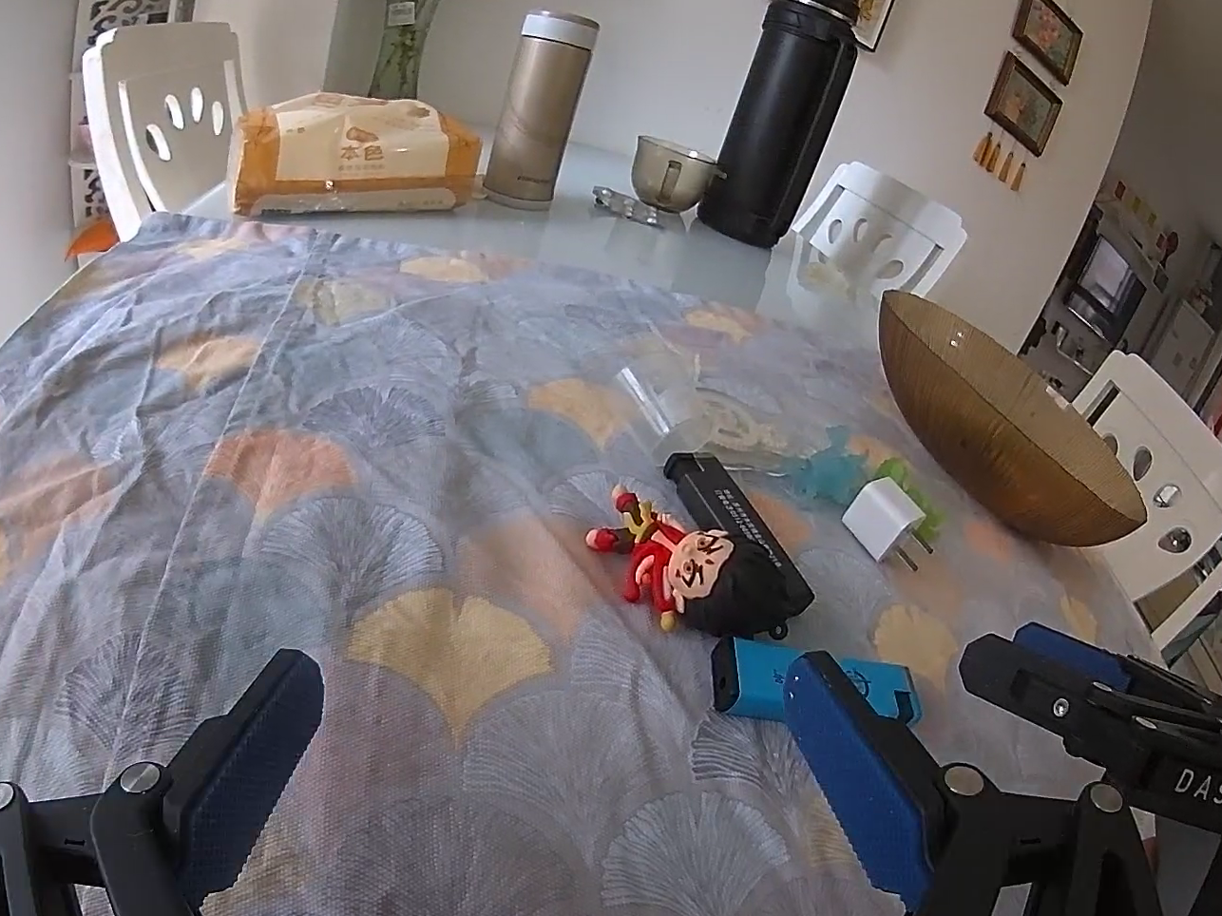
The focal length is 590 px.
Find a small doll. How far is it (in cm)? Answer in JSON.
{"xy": [715, 578], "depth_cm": 17.3}
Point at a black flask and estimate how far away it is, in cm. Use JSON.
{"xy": [804, 59], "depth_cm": 47.7}
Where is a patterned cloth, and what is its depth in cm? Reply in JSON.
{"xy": [525, 869], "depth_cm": 11.7}
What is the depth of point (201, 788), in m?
0.063
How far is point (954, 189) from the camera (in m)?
1.007
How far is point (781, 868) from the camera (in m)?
0.127
